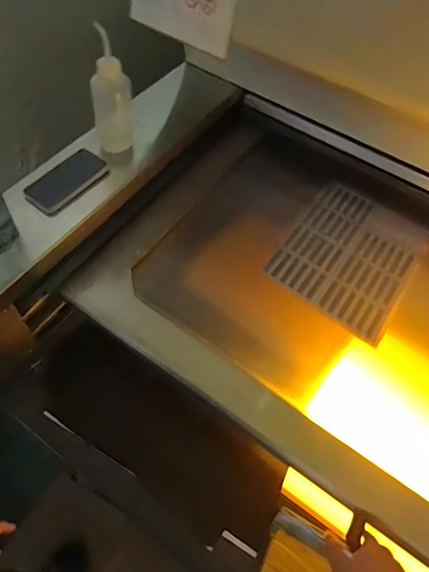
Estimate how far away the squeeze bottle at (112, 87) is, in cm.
74.3
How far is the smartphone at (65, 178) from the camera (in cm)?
75.8
